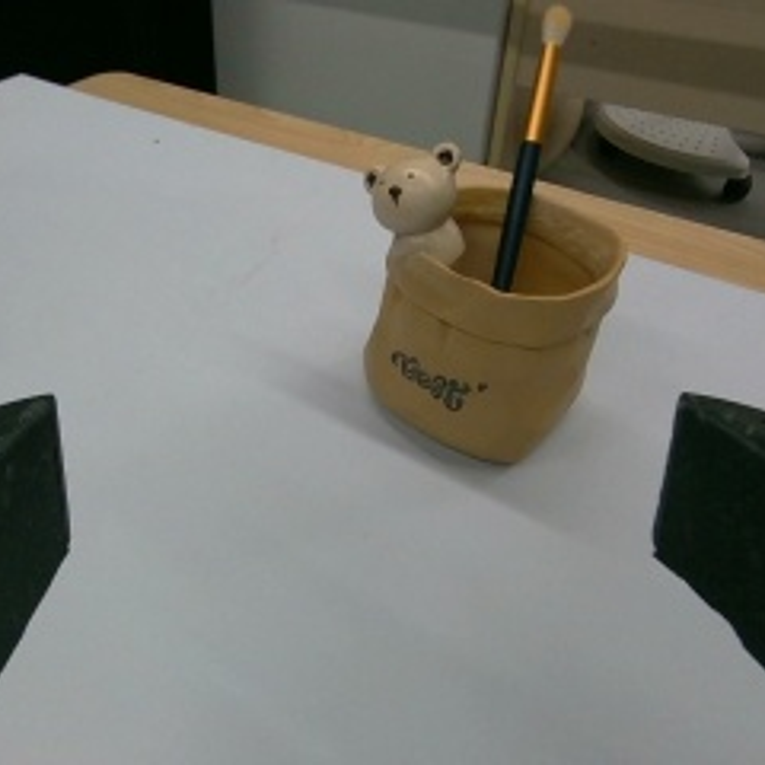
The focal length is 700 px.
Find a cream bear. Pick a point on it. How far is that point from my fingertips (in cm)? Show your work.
Where the fingertips would meet: pixel (353, 422), depth ~ 11.2 cm
Cream bear: pixel (409, 186), depth ~ 21.5 cm
Forward = object depth - fingertip depth = 21.5 - 11.2 = 10.3 cm
Right of the fingertips ~ 2.6 cm
Down from the fingertips ~ -6.7 cm
Distance = sqrt(forward**2 + right**2 + down**2) = sqrt(10.3**2 + 2.6**2 + (-6.7)**2) = 12.6 cm
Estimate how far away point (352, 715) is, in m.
0.19
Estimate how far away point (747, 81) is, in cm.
117.7
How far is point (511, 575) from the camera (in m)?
0.22
